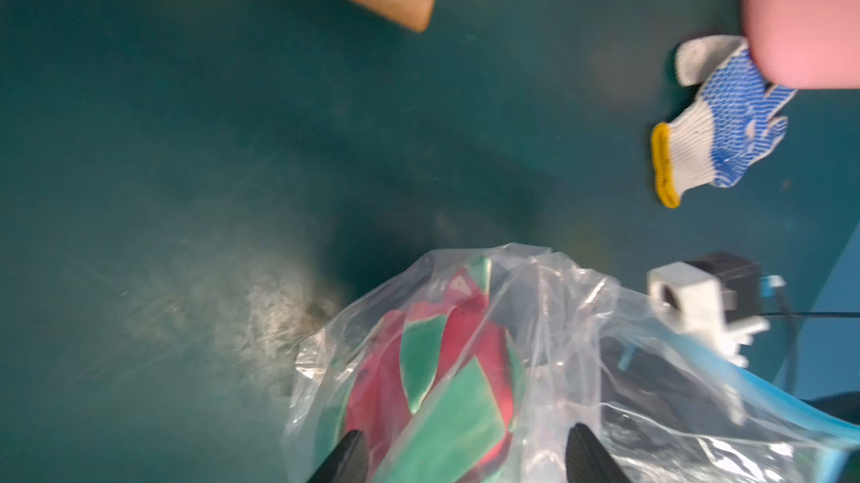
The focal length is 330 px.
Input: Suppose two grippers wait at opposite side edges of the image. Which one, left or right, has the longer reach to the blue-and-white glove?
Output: Left.
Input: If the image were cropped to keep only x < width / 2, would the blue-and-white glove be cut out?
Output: Yes.
